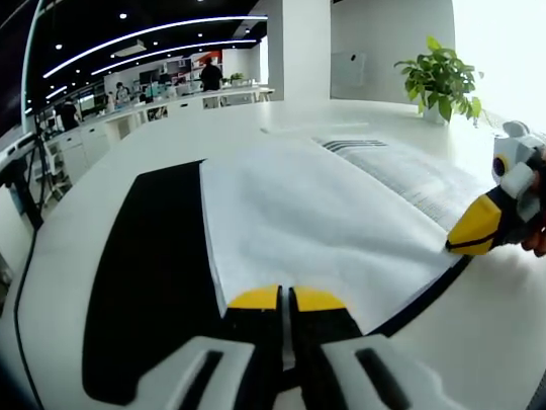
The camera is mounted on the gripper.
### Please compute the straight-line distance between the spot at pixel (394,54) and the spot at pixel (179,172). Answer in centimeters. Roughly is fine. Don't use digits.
three hundred nineteen centimetres

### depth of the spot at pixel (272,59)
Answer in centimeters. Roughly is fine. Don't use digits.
two hundred fifty-two centimetres

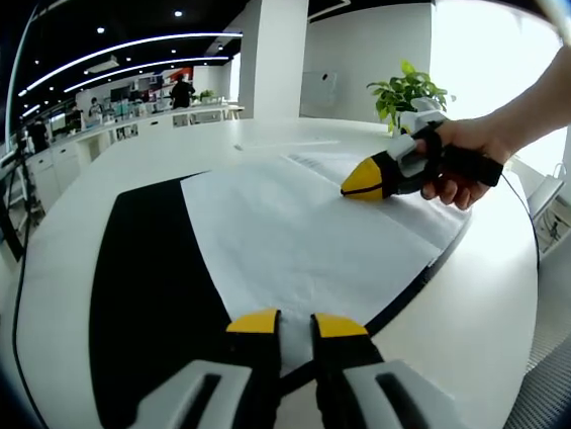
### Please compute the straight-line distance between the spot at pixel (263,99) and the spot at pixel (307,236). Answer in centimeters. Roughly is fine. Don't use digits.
two hundred eighty-four centimetres

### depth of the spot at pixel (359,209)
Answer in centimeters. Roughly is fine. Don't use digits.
twenty-two centimetres

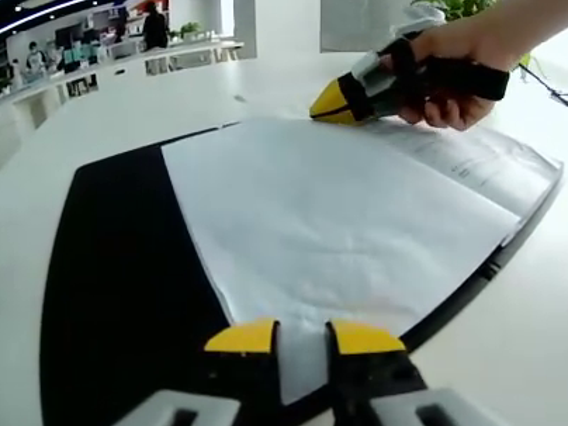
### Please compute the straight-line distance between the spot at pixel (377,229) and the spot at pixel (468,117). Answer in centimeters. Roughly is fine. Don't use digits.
seventeen centimetres

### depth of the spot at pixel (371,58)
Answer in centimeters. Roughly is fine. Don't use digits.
twenty-six centimetres

